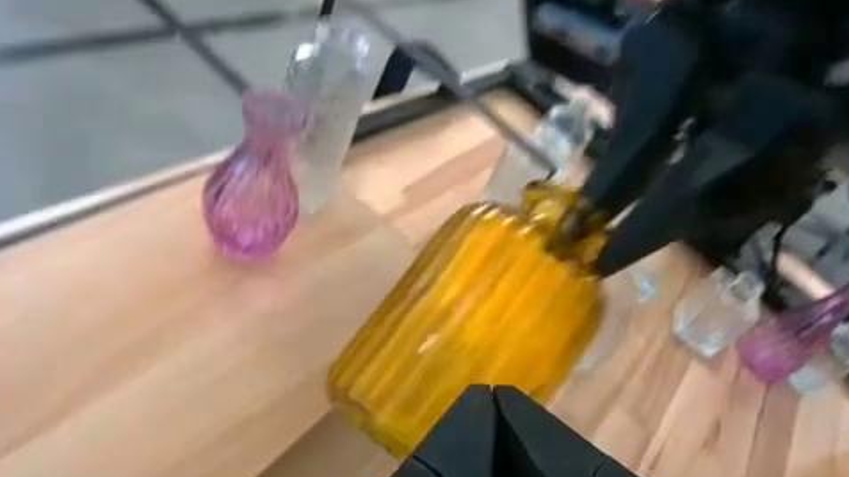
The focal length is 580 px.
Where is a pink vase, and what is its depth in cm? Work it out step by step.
Position in the image: (251, 177)
Endpoints: (212, 173), (293, 177)
Size in the image = sqrt((293 - 212)**2 + (177 - 173)**2) = 81 px
Actual size ~ 4.9 cm
Depth = focal length * actual size / size in the image = 580 * 4.9 / 81 = 35.1 cm
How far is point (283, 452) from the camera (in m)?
0.328
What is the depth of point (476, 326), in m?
0.177
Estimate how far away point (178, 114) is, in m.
1.733
